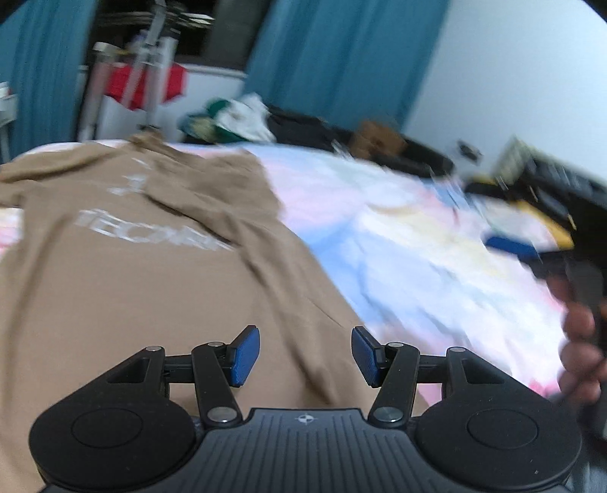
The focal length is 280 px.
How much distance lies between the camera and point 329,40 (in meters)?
1.402

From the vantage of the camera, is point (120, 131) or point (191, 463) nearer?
point (191, 463)

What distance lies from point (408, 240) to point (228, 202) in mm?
345

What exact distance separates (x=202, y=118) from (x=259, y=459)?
1561 millimetres

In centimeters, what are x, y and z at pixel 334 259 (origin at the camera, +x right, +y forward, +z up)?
(3.8, 39.1, 0.8)

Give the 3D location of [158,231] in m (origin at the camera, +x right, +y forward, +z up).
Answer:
(-0.176, 0.304, 0.041)

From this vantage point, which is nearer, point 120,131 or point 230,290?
point 230,290

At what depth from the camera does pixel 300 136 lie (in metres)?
1.292

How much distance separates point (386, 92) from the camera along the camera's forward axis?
5.839 ft

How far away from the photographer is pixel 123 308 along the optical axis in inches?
8.03

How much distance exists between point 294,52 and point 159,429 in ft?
6.184

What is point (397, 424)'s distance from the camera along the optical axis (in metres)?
0.058

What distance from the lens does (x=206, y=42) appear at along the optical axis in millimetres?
1274

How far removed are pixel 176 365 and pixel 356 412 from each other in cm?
6.6

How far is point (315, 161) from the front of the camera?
72.4 centimetres

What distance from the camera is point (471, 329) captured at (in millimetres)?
342

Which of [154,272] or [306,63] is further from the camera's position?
[306,63]
